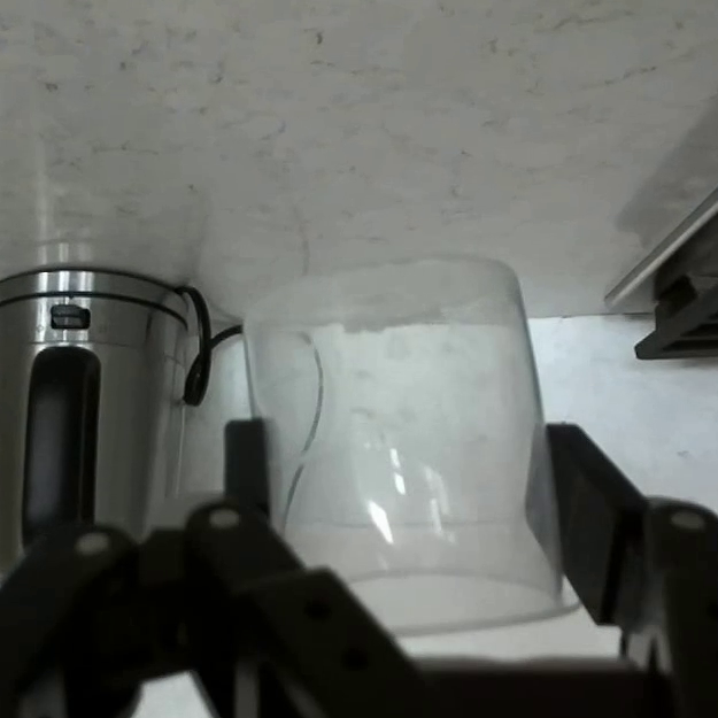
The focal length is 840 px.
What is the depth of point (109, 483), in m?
0.497
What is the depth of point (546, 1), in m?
0.295
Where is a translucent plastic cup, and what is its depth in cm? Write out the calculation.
Location: (394, 392)
Edge pixels: (374, 268), (433, 632)
Apparent size = sqrt((433 - 374)^2 + (632 - 268)^2) = 369 px
True size: about 6.6 cm
Depth = focal length * true size / apparent size = 840 * 6.6 / 369 = 15.0 cm
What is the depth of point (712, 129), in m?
0.383
